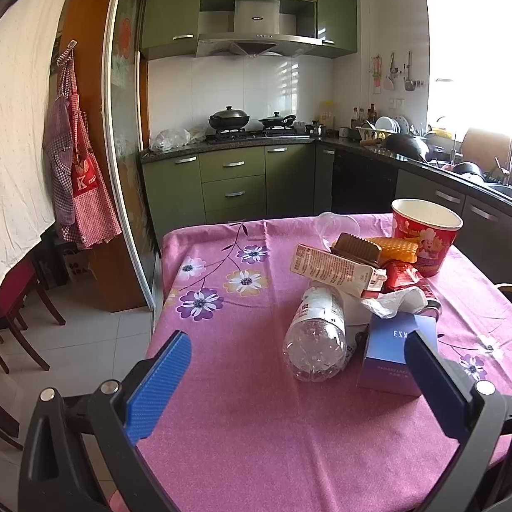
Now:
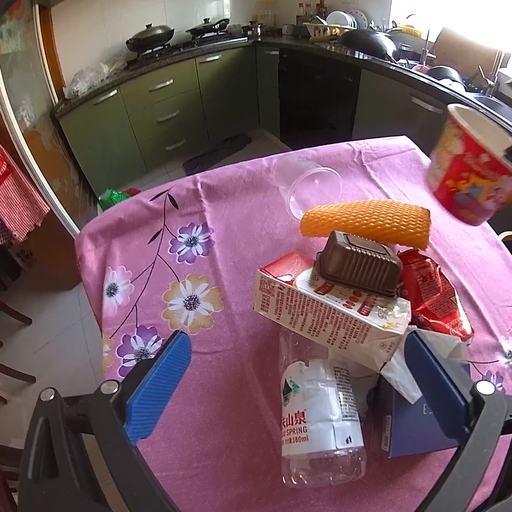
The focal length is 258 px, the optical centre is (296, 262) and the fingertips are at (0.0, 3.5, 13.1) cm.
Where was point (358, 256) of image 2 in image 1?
[356, 239]
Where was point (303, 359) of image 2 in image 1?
[314, 286]
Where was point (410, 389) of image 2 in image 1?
[382, 313]
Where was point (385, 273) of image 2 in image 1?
[370, 250]
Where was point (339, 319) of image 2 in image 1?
[338, 264]
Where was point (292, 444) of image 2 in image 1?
[296, 319]
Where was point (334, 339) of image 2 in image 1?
[335, 279]
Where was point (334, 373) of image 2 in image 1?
[331, 296]
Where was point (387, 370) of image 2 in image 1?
[367, 302]
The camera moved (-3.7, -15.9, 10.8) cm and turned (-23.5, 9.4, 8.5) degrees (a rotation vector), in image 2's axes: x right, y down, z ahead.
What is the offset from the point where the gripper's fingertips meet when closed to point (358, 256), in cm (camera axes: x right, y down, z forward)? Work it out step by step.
In image 1: (356, 239)
Lens distortion: small
Corrected for the turn = (356, 239) rotated by (23.5, -9.4, -8.5) degrees = (304, 117)
Shift in y = 117 - 256 = -139 px
Pixels from centre = 117 - 262 = -145 px
Depth = (focal length · move down - pixels from centre · move ahead) / shift = (258 · (-15.9) - (-145) · 10.8) / (-139) = (-4102.2 - (-1566)) / (-139) = -2536.2 / (-139) = 18.2 cm
Right of the camera = (x - centre x) · depth / focal length = (358 - 296) · 18.2 / 258 = 4.4 cm
Down from the camera = (y - centre y) · depth / focal length = (256 - 262) · 18.2 / 258 = -0.4 cm
Offset = (right, down, depth) - fingertips = (4.4, -0.4, 18.2) - (0.0, 3.5, 13.1) = (4.4, -3.9, 5.1) cm
If I closed now, would that point be between the fingertips? no
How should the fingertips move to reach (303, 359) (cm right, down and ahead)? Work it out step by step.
In image 1: (314, 286)
Lens distortion: small
Corrected for the turn = (314, 286) rotated by (23.5, -9.4, -8.5) degrees = (266, 178)
Shift in y = 178 - 359 = -181 px
Pixels from centre = 178 - 262 = -84 px
Depth = (focal length · move down - pixels from centre · move ahead) / shift = (258 · (-15.9) - (-84) · 10.8) / (-181) = (-4102.2 - (-907.2)) / (-181) = -3195 / (-181) = 17.7 cm
Right of the camera ≈ 0.5 cm
Down from the camera ≈ 6.9 cm
Offset = (right, down, depth) - fingertips = (0.5, 6.9, 17.7) - (0.0, 3.5, 13.1) = (0.5, 3.4, 4.6) cm
If I closed now, would that point be between the fingertips? no
